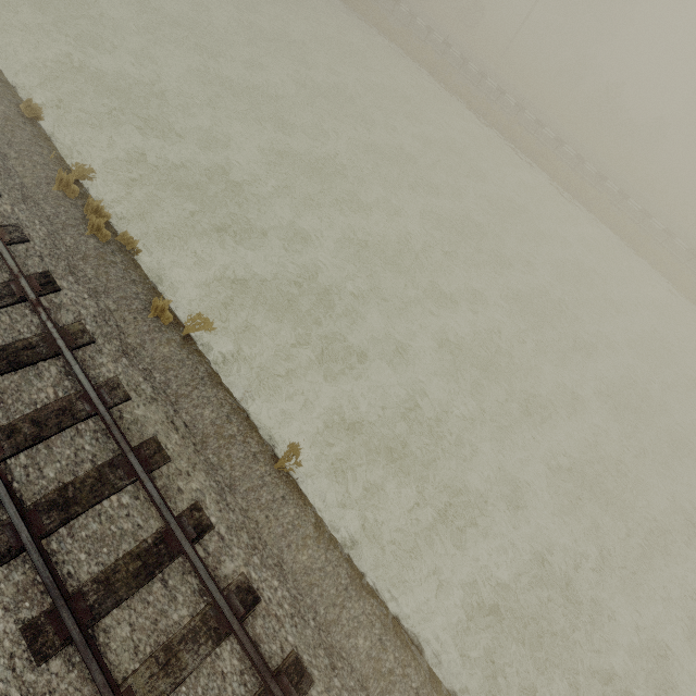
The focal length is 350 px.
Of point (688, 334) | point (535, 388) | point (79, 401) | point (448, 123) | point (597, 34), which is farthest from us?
point (597, 34)

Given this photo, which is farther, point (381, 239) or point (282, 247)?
point (381, 239)

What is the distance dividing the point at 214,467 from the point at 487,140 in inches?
1056

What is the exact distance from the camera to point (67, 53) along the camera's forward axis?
12.9 m

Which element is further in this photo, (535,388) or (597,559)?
(535,388)

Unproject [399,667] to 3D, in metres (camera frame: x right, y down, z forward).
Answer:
(0.91, 5.61, 6.12)

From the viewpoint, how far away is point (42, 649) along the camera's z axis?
4574 millimetres

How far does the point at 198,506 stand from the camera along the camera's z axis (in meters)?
6.02

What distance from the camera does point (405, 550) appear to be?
8227 millimetres

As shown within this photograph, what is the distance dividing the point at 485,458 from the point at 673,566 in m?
6.80

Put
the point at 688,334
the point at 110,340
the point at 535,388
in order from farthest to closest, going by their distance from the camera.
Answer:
the point at 688,334 → the point at 535,388 → the point at 110,340

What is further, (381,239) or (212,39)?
(212,39)

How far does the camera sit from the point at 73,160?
1030 centimetres

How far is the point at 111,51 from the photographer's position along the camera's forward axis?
45.5 feet

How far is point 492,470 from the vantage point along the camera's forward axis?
405 inches

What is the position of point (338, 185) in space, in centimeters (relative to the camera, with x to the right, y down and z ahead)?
(-40, -700, 1499)

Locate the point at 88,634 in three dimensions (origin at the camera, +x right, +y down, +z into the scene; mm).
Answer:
(-3564, 3937, 4781)

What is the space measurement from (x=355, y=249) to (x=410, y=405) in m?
6.31

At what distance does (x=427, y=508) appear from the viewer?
898cm

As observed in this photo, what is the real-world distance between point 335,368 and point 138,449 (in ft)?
17.6

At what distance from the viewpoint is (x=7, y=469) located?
5.40 metres
